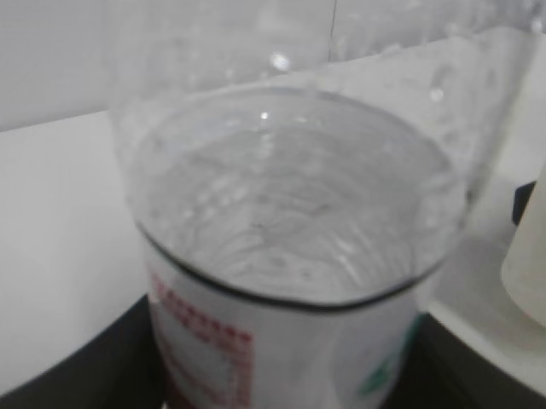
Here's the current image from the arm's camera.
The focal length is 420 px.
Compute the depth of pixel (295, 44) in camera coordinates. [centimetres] 45.5
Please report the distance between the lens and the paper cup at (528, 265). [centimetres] 18.1
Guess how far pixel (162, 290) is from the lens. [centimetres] 10.8
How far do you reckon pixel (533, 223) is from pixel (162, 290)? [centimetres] 15.0
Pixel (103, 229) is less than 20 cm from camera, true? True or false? False.
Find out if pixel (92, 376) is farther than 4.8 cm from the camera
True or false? True.
